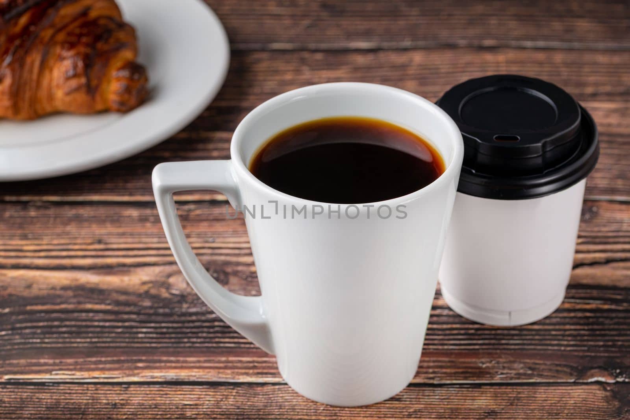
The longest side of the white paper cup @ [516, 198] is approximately 10.4 cm.
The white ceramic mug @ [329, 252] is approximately 10.0 cm in width.
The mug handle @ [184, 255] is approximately 3.1 cm in width.
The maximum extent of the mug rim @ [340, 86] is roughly 8.5 cm.
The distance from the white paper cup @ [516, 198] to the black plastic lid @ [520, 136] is 2.5 cm.
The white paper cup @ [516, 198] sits 41.5 cm from the camera.
